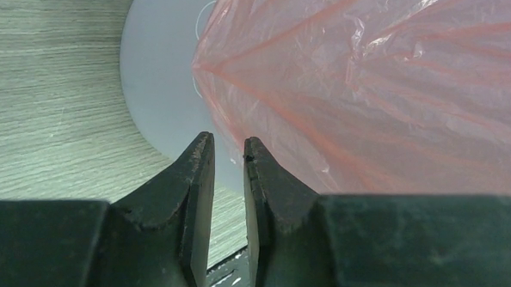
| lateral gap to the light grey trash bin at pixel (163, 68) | Left: 1.6 in. |
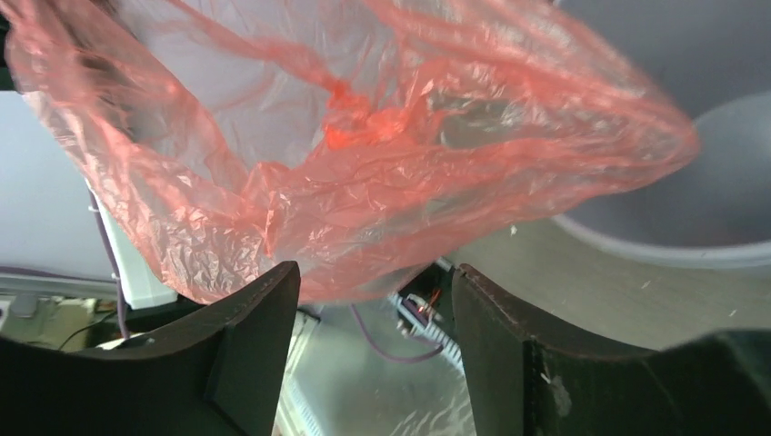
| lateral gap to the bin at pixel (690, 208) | Right: 13.7 in. |
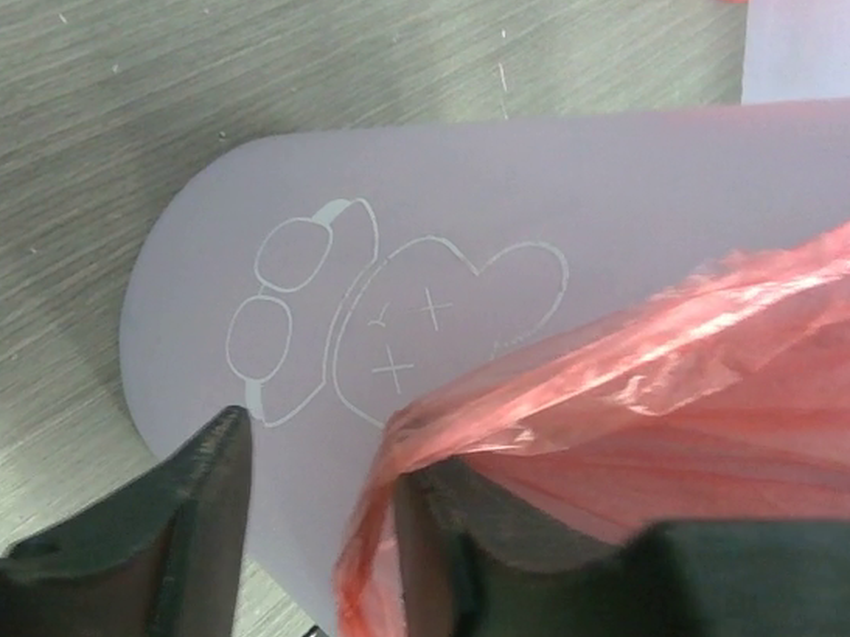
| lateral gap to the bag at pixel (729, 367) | Right: 2.8 in. |
